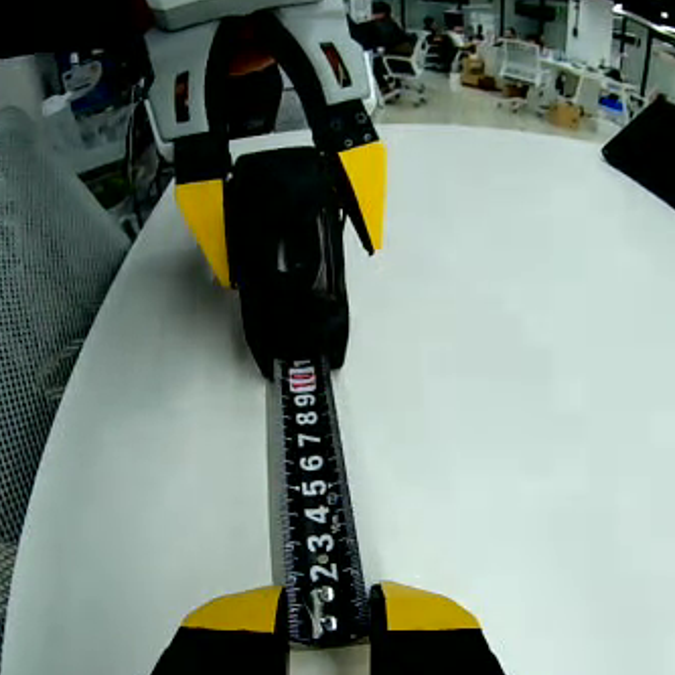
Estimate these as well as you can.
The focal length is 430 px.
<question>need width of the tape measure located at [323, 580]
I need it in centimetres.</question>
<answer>2.4 centimeters</answer>
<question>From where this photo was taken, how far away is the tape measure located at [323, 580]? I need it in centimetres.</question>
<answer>11.4 centimeters</answer>
